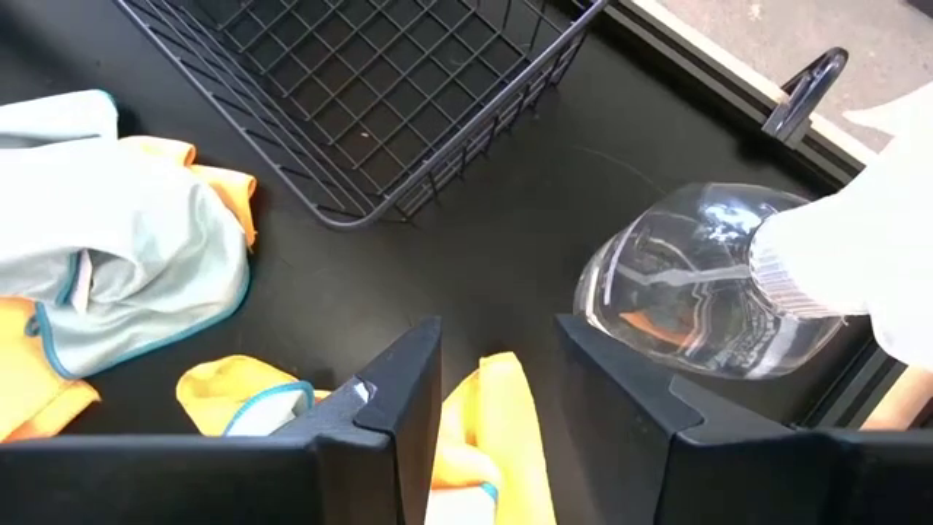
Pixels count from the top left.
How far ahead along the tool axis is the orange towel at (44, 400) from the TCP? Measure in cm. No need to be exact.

19 cm ahead.

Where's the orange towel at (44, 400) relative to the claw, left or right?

I'd say left.

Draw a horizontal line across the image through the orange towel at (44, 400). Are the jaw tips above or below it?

The jaw tips appear above the orange towel at (44, 400) in the image.

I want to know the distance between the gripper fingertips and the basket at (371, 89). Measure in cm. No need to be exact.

Roughly 31 cm.

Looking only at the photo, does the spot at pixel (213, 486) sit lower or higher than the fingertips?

The spot at pixel (213, 486) is lower in the photo.

